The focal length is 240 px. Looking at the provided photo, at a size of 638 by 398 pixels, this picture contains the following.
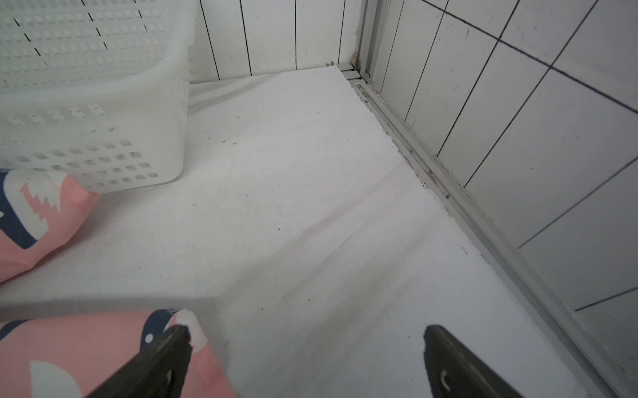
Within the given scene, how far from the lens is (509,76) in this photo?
23.1 centimetres

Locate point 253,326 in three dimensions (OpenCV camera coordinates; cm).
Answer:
(-4.3, 7.7, 15.5)

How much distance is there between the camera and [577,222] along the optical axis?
8.06 inches

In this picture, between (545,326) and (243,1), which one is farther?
(243,1)

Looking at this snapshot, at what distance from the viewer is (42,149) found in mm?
146

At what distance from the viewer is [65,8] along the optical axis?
27.6 cm

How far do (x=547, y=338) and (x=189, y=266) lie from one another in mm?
254

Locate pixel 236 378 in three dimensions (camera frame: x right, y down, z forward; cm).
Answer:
(-4.8, 9.7, 13.8)

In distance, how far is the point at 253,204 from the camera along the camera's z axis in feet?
0.705

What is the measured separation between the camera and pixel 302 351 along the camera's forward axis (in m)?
0.149

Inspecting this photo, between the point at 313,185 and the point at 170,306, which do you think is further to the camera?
the point at 313,185

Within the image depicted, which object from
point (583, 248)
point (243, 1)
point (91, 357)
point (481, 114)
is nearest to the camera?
point (91, 357)

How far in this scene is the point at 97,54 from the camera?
31.1 cm

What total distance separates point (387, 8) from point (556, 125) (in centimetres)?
27.2

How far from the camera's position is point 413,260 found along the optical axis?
192 mm

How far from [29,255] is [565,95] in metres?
0.405

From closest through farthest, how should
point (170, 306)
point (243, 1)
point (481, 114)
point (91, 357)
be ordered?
1. point (91, 357)
2. point (170, 306)
3. point (481, 114)
4. point (243, 1)

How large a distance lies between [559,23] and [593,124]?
7.5 cm

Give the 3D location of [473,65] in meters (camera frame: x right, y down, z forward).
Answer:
(0.160, -0.130, 0.260)

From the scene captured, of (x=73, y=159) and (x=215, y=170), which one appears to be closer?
(x=73, y=159)

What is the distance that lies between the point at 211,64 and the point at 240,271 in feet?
1.058

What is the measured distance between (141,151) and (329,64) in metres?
0.342

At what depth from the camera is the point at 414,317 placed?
16.5cm
